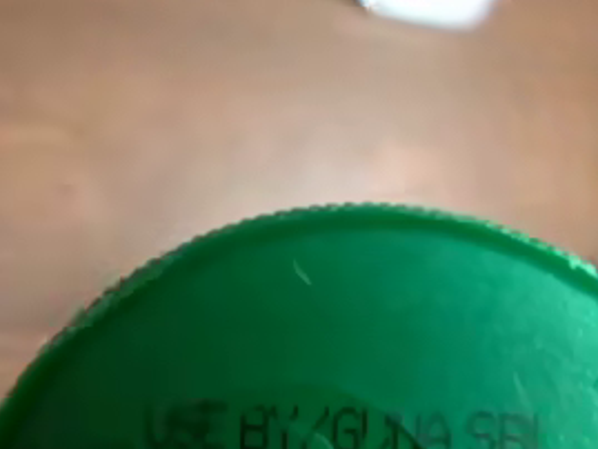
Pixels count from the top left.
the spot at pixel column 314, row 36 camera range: 483 mm.
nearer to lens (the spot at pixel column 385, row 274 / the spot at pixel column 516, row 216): The spot at pixel column 385, row 274.
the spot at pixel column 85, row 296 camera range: 429 mm.
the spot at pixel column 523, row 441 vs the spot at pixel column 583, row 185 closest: The spot at pixel column 523, row 441.
